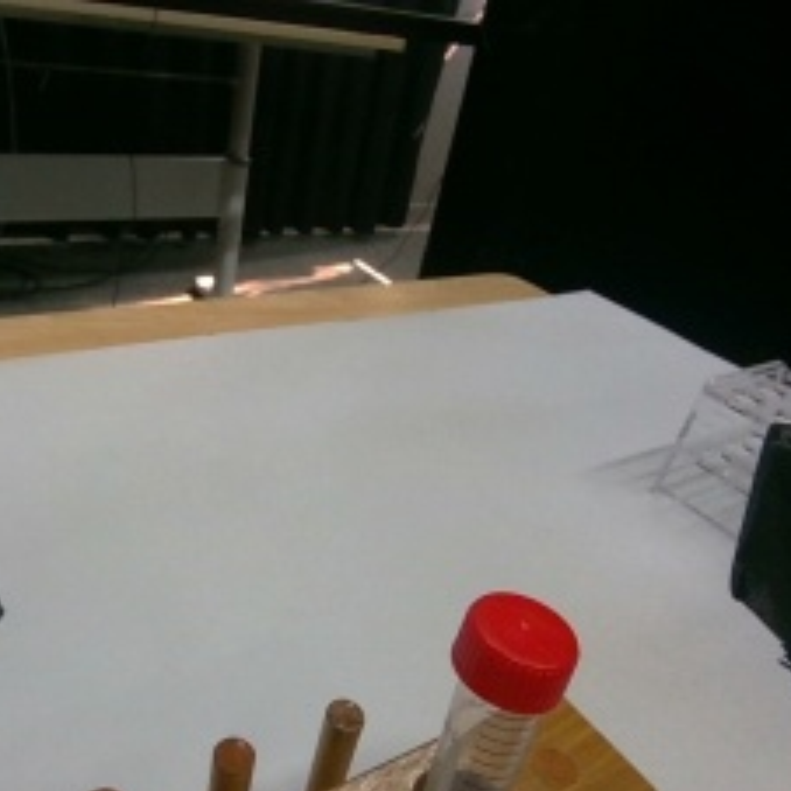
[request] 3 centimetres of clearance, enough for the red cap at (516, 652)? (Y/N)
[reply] Y
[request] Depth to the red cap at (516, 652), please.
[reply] About 13.2 centimetres
